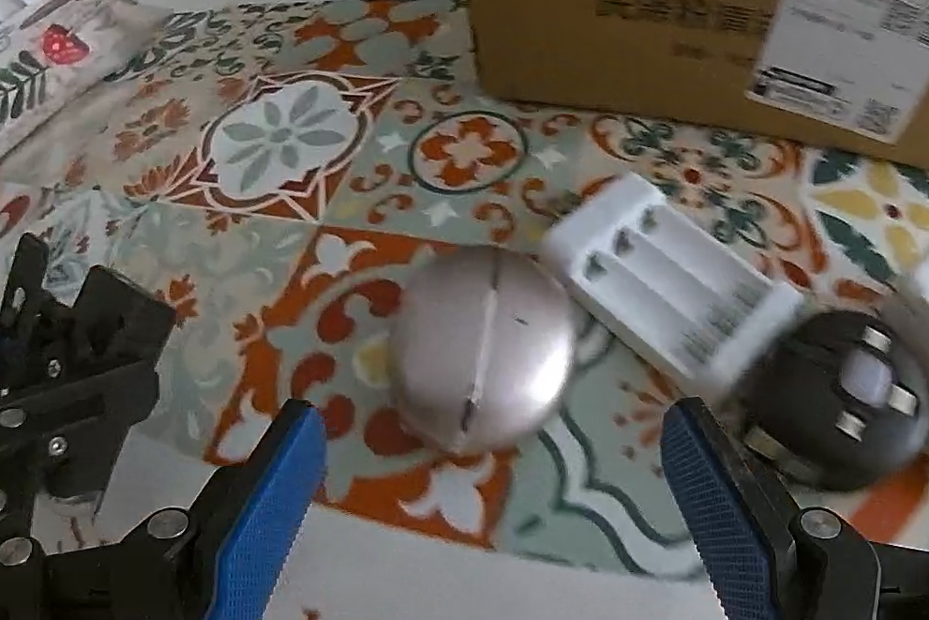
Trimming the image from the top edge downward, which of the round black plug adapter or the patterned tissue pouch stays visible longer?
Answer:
the round black plug adapter
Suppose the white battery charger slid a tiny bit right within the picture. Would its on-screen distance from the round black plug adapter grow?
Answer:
no
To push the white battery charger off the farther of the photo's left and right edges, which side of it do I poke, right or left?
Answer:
right
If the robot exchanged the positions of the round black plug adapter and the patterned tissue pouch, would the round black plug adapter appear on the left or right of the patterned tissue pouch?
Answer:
left
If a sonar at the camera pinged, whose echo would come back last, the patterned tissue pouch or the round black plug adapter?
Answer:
the patterned tissue pouch
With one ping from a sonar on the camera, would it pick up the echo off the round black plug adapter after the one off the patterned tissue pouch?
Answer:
no
